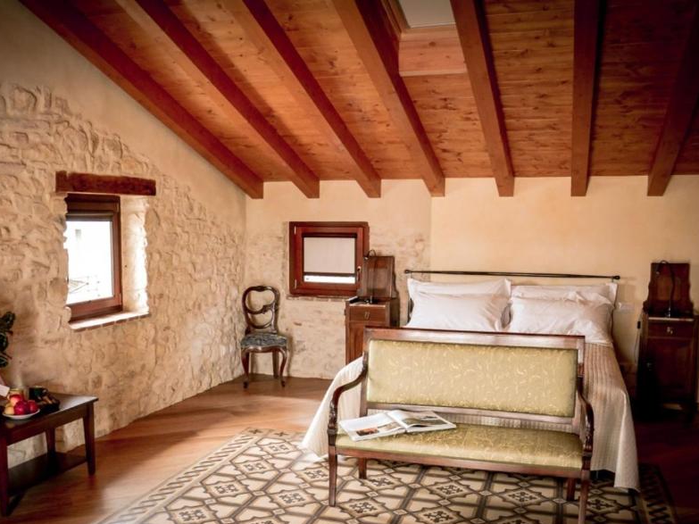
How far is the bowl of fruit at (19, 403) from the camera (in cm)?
393.0
